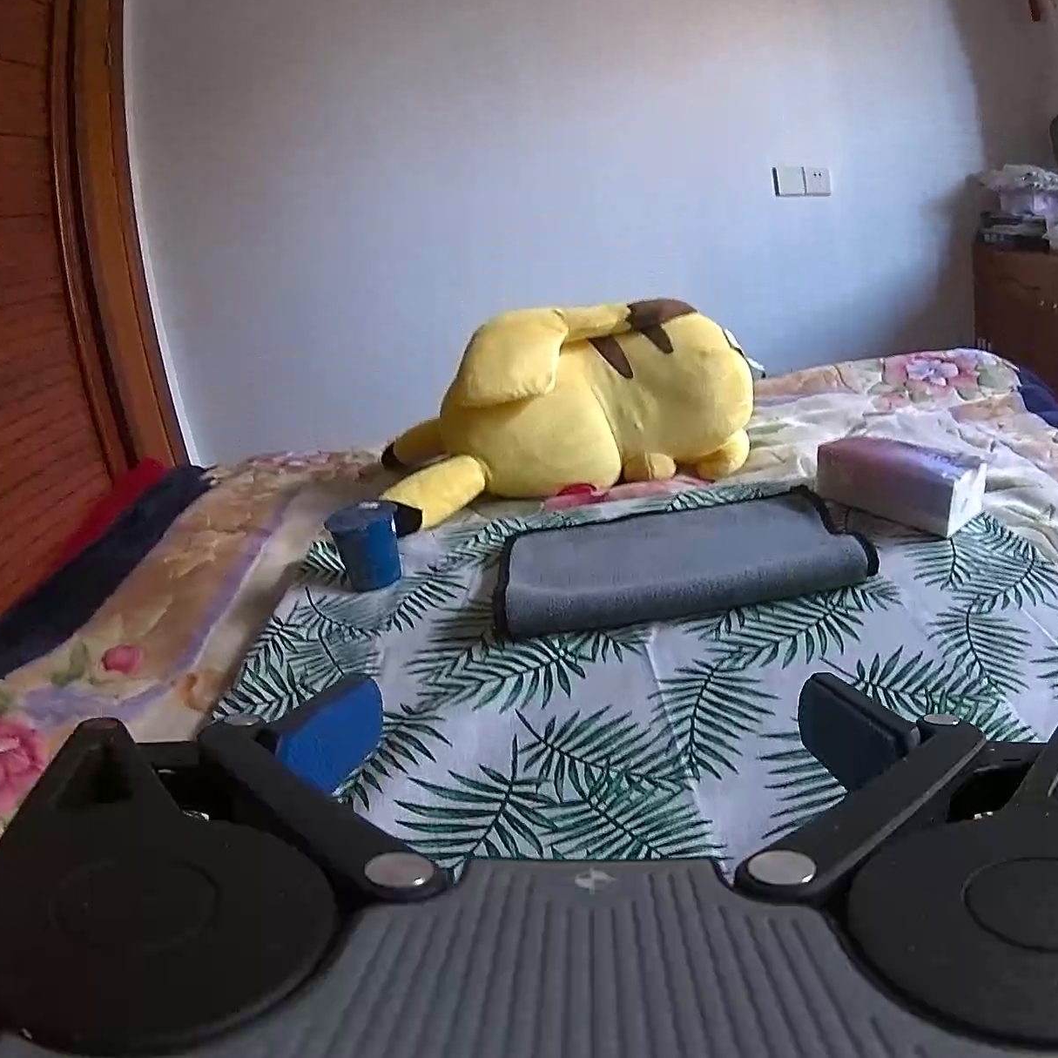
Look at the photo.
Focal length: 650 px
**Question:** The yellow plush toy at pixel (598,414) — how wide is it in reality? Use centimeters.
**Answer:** About 21.5 centimeters.

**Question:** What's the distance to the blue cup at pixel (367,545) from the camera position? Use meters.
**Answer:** About 0.523 meters.

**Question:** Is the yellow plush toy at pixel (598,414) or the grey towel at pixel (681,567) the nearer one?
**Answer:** The grey towel.

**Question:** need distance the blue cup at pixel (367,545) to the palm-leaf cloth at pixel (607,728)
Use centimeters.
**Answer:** About 27.7 centimeters.

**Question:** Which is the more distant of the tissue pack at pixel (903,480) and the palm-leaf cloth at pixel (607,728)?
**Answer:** The tissue pack.

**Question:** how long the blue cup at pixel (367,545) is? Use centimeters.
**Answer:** About 7.8 centimeters.

